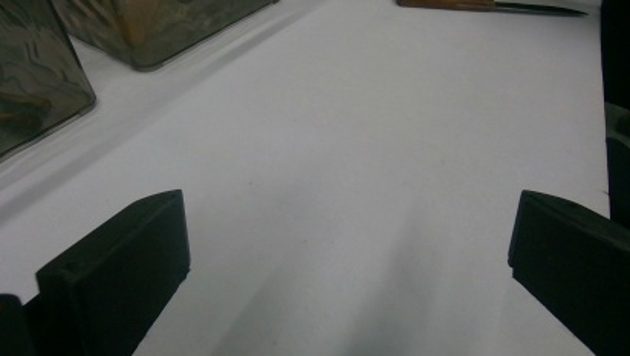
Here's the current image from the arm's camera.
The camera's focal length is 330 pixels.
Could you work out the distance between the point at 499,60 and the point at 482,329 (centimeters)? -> About 22.2 centimeters, straight-line.
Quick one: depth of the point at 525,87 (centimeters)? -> The point at 525,87 sits about 24.3 centimeters away.
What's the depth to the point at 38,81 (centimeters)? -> Close to 14.9 centimeters.
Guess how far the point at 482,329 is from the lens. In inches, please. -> The point at 482,329 sits about 5.0 inches away.
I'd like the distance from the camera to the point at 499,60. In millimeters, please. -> It's roughly 265 millimeters from the lens.
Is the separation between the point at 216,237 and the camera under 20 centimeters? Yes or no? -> Yes.
